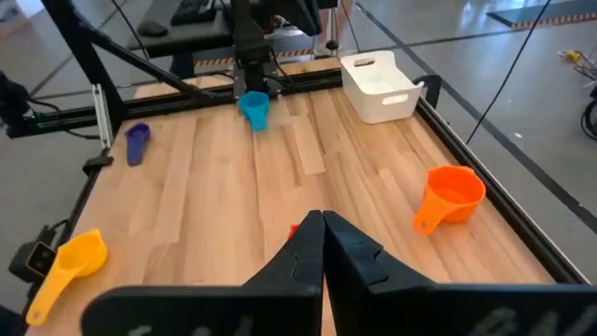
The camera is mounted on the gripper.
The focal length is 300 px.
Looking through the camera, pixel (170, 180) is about 61 centimetres away.
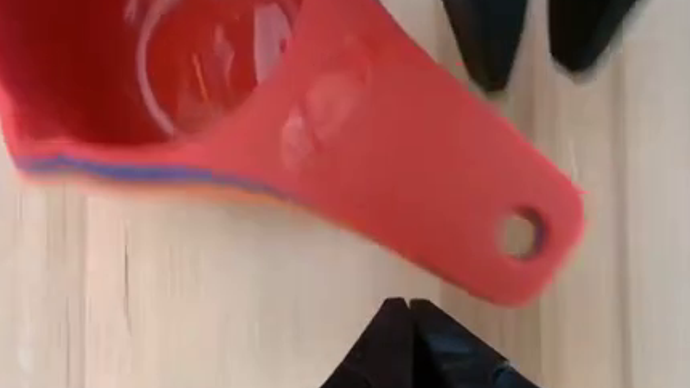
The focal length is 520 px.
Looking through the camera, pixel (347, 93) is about 10 centimetres away.
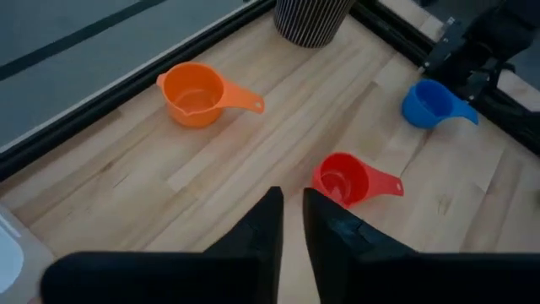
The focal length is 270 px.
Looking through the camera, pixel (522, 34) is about 44 centimetres away.
